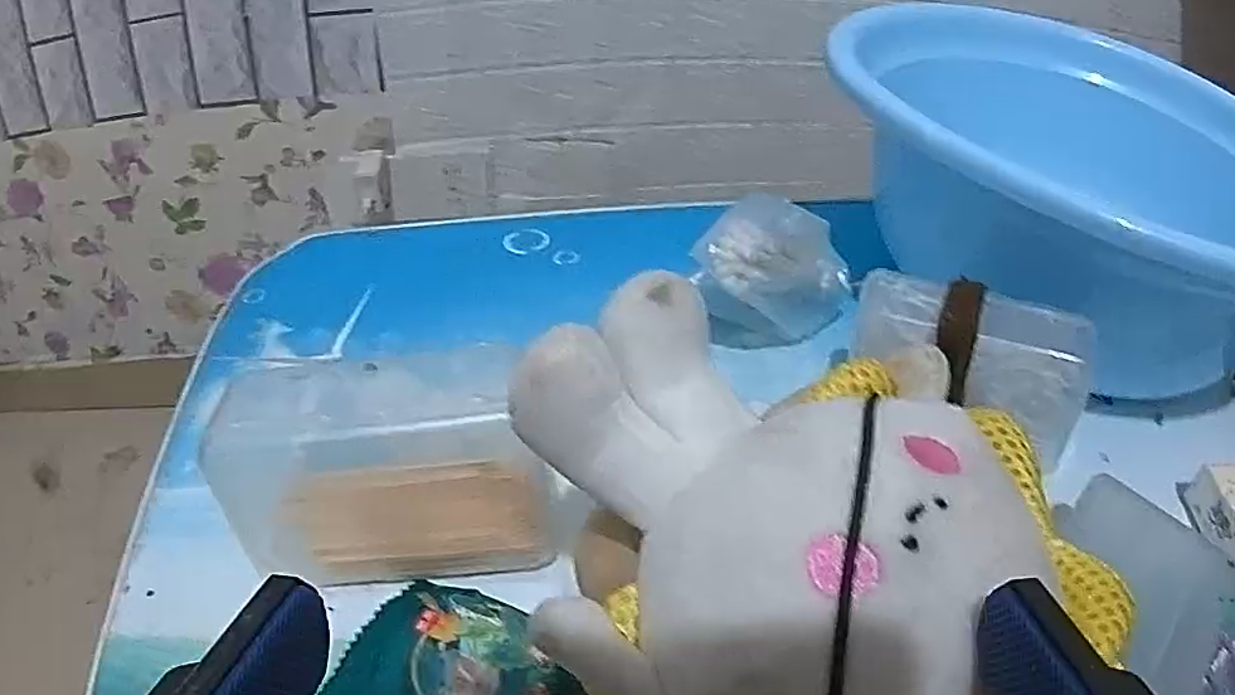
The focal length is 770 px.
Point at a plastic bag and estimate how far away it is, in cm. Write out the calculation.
Position in the image: (767, 267)
Edge pixels: (746, 197), (792, 344)
Apparent span = √((792 - 746)² + (344 - 197)²) = 154 px
Real span ≈ 5.7 cm
Distance from the camera = focal length × real span / apparent span = 770 × 5.7 / 154 = 28.5 cm
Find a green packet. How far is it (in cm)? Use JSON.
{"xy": [458, 670], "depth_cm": 18.1}
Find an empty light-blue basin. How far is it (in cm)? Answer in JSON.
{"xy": [912, 53], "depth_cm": 34.6}
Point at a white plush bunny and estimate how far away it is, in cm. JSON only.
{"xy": [811, 563], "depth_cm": 11.6}
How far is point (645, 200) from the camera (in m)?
0.873
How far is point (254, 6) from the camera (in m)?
0.657
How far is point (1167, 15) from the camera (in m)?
0.735
